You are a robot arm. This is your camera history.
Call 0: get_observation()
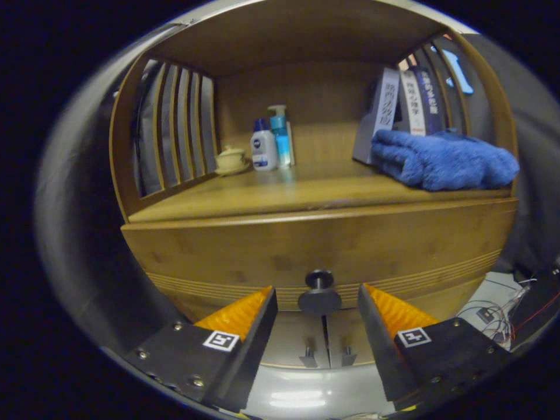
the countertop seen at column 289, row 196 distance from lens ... 18.6 centimetres
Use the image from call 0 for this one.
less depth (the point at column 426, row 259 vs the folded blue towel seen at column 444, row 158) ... the folded blue towel seen at column 444, row 158
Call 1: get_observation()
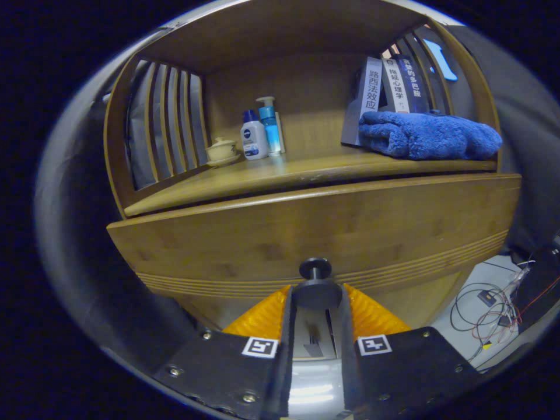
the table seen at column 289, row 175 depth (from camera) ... 16.9 centimetres
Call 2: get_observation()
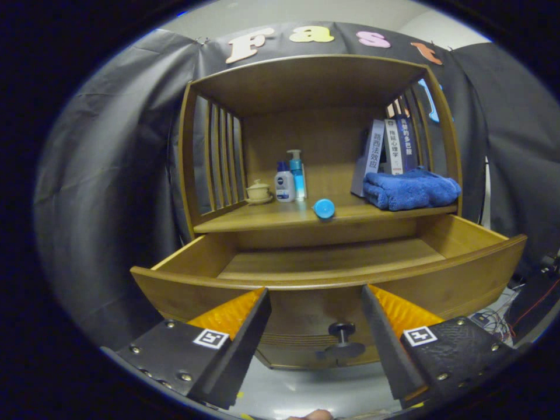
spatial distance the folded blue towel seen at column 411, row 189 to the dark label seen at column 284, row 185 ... 36.6 centimetres
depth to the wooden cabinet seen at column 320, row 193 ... 64.6 centimetres
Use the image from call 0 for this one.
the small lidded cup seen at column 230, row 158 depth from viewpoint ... 42.1 centimetres
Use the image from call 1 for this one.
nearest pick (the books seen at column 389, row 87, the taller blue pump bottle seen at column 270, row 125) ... the books
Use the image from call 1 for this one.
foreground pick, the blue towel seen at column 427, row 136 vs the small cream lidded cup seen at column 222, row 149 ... the blue towel
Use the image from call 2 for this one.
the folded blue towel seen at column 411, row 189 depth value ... 26.0 centimetres
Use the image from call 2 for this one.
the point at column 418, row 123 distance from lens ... 35.3 centimetres
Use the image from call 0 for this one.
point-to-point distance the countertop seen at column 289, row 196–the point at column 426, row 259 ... 15.8 centimetres
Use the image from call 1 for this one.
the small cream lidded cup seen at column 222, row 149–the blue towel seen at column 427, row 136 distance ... 40.8 centimetres
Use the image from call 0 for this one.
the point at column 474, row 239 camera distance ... 12.7 centimetres
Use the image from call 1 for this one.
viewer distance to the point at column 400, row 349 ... 4.3 centimetres
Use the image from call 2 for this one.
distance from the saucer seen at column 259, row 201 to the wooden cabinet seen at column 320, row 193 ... 21.3 centimetres
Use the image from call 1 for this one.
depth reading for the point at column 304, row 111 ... 44.6 centimetres
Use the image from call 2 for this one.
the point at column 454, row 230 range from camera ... 23.8 centimetres
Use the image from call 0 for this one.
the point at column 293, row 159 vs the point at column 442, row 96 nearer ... the point at column 442, row 96
